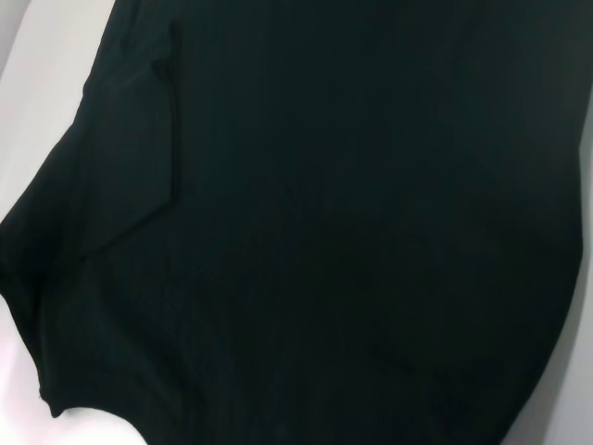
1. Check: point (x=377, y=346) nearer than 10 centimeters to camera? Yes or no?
No.
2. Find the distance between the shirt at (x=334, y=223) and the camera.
28.1 centimeters.
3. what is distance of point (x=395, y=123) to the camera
27.2 centimeters.
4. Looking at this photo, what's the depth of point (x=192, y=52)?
42.0 centimeters.
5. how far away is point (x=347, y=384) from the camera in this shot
25.0 centimeters.
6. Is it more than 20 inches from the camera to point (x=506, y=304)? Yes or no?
No.
